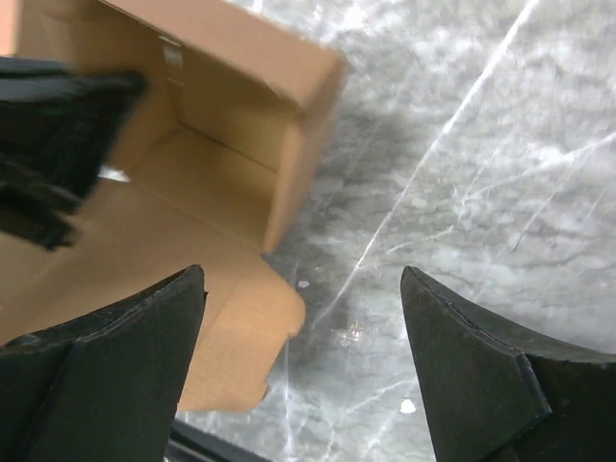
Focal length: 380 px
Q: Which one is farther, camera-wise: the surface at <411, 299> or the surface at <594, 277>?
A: surface at <594, 277>
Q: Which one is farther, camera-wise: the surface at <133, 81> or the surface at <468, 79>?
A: surface at <468, 79>
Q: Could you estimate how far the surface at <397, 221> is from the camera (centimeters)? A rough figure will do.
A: 25
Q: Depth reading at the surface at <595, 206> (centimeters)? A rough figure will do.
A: 22
